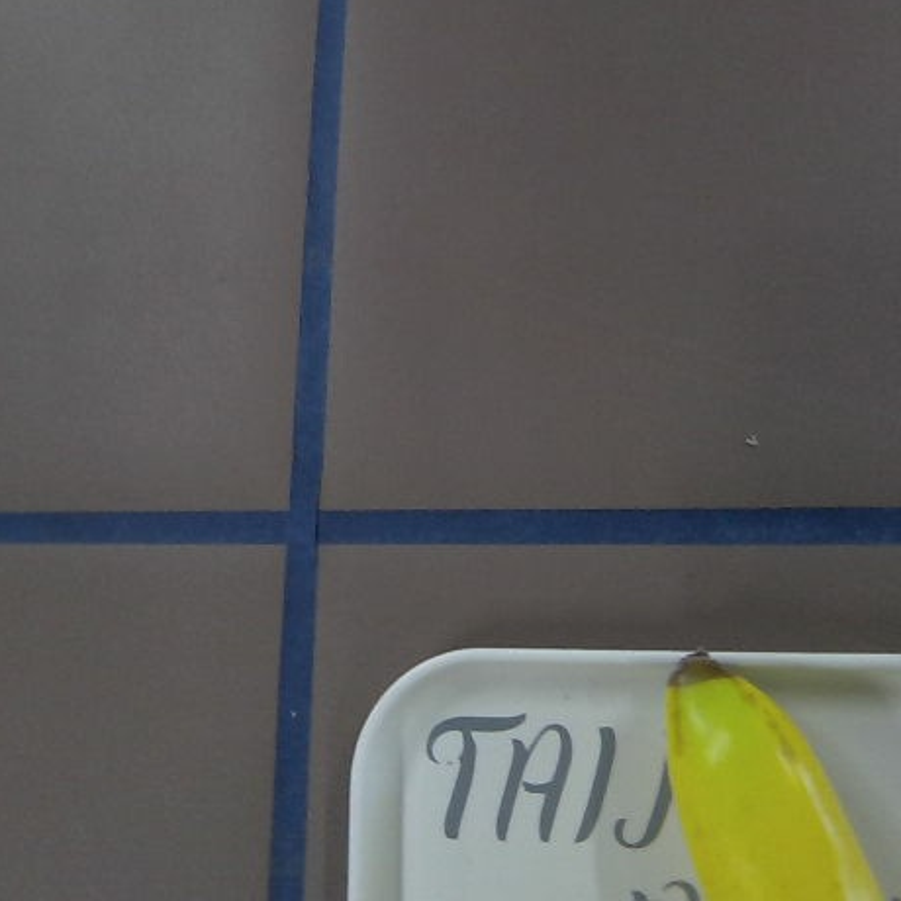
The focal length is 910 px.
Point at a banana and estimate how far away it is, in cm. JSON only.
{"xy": [768, 833], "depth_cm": 19.5}
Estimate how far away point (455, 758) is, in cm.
24.2
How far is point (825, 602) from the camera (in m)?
0.24
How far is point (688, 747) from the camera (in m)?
0.21
